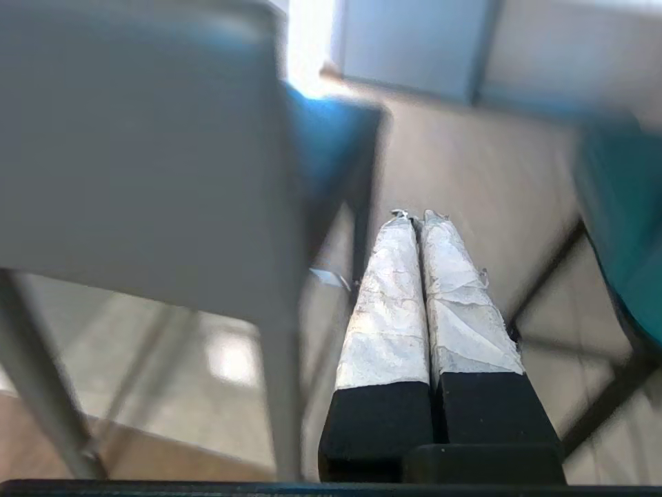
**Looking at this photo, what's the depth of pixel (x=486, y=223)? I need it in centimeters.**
138.0 centimeters.

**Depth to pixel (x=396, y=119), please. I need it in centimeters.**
186.5 centimeters.

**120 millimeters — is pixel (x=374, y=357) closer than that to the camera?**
Yep.

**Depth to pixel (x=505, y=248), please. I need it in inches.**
51.2 inches.

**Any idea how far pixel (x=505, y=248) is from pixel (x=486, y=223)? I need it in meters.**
0.116 meters.

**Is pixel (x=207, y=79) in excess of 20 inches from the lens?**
Nope.

